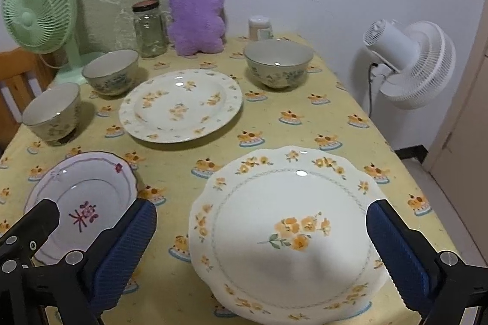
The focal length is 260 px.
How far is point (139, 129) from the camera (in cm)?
35.4
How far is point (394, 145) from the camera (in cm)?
123.7
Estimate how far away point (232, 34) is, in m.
0.724
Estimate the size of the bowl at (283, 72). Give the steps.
Real span ~ 12.3 cm
Opposite edges: (243, 51), (306, 72)
Span in the image = sqrt((306 - 243)**2 + (72 - 51)**2) = 66 px
